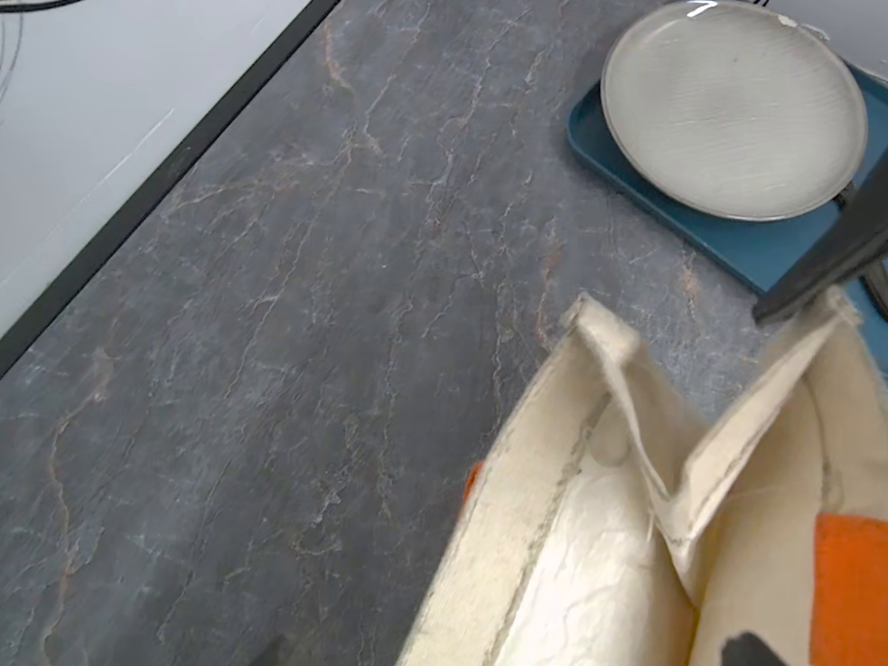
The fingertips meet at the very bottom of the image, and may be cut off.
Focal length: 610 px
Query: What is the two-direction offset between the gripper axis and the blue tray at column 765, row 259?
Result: right by 18 cm, down by 8 cm
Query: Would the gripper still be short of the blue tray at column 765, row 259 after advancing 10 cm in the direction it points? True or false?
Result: true
